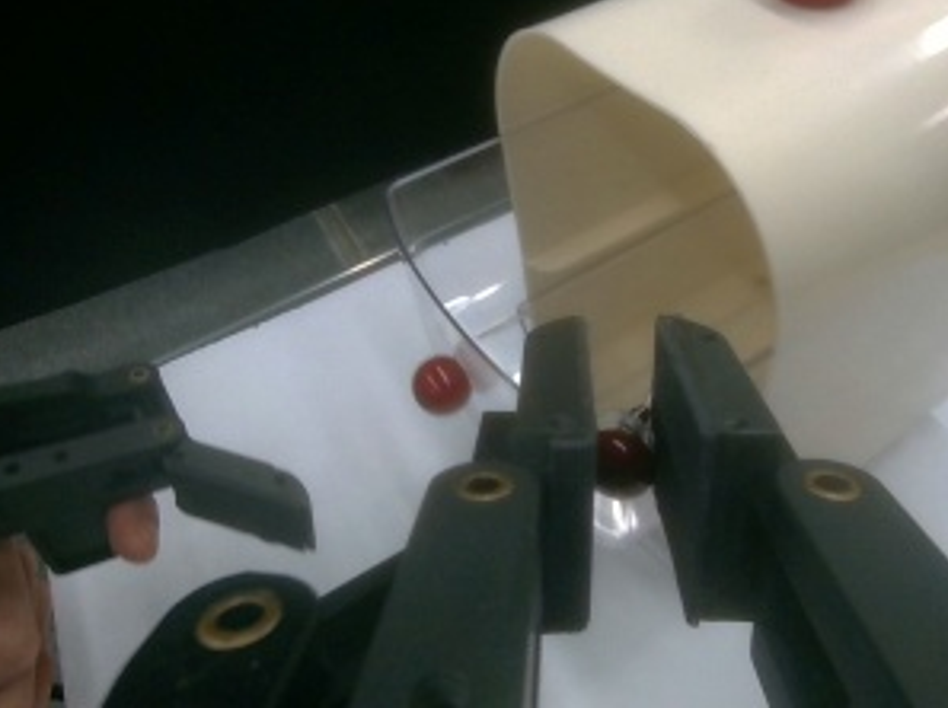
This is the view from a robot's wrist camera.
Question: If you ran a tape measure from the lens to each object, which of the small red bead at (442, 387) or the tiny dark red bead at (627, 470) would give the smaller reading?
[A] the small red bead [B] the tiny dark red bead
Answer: [B] the tiny dark red bead

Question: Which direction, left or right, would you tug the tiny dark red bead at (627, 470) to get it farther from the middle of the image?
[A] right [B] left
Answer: [A] right

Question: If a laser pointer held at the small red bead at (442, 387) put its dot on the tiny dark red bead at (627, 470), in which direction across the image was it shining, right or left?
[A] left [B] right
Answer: [B] right

